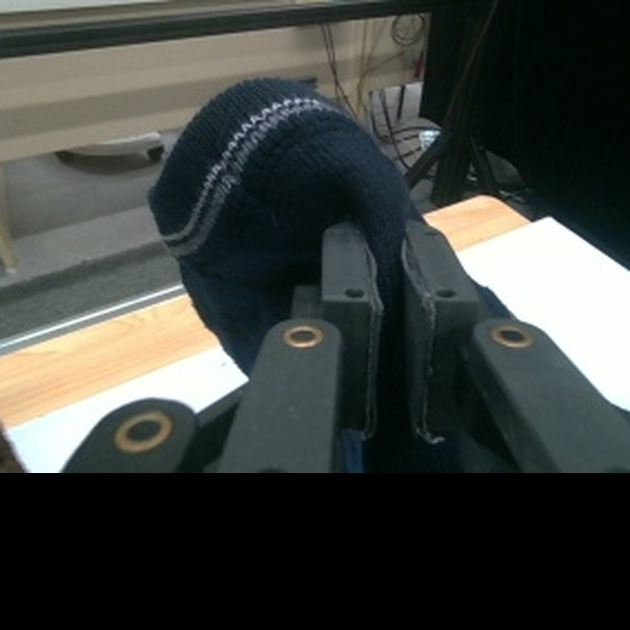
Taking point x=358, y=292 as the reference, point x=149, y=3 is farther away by 1.08 m.
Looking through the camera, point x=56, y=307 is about 1.28 m away.
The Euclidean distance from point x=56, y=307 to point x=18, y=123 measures 0.48 m.
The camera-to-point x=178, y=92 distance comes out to 1.37 m.
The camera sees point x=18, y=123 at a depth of 1.21 m.
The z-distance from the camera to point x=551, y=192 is 1.50 m.
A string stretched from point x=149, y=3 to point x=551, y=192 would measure 1.27 m.
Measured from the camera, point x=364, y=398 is 0.08 m away.
